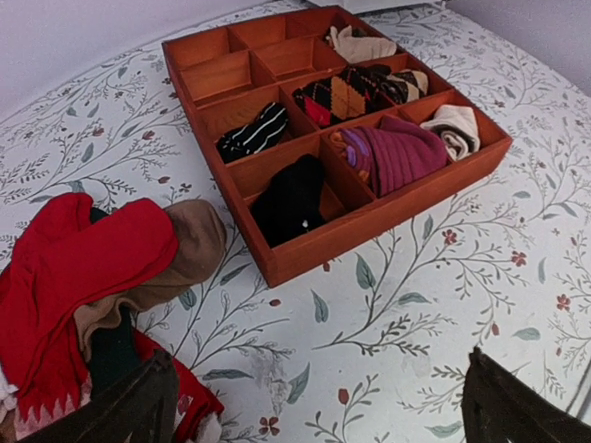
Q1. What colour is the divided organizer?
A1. Reddish brown

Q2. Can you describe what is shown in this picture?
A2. A divided organizer holding several rolled or folded socks sits on a patterned surface, with a pile of loose socks beside it and dark gripper tips at the bottom edge.

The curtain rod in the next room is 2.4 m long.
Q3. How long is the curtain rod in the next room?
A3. 2.4 m

Q4. Distance between end-effector fingertips and the tray located at <380, 220>? Measure in millimetres.
A4. 180 mm

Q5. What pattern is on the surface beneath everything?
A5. Vines with leaves and flowers

